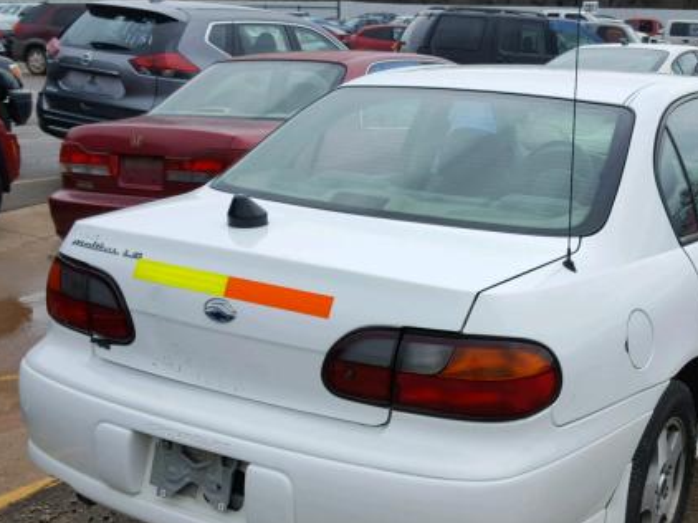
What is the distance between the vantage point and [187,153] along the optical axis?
5.84 m

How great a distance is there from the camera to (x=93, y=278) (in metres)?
2.90

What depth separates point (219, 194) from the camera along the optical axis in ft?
11.1

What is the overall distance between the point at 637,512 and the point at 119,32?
805 cm

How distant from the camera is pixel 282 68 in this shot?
681 cm

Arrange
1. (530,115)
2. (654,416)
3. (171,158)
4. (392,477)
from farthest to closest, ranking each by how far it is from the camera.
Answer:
(171,158)
(530,115)
(654,416)
(392,477)

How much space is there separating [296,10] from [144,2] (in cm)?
3950

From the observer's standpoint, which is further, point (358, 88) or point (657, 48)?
point (657, 48)

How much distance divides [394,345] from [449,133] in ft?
3.83

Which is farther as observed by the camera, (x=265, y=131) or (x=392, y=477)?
(x=265, y=131)

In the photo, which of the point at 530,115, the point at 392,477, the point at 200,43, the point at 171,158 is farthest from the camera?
the point at 200,43

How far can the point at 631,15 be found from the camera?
53985 millimetres

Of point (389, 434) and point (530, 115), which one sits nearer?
point (389, 434)

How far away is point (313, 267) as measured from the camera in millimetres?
2554

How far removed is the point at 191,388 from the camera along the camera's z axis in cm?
270

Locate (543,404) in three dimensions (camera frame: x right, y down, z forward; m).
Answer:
(0.46, 0.34, 2.40)

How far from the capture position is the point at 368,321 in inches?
95.5

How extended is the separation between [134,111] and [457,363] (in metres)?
7.51

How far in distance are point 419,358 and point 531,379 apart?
27 centimetres

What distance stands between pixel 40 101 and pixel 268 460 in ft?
27.6

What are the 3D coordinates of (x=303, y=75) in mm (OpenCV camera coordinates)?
(-291, -1203, 6711)

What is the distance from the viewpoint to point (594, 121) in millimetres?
3258

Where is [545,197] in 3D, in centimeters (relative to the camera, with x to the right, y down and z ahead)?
(58, -19, 301)
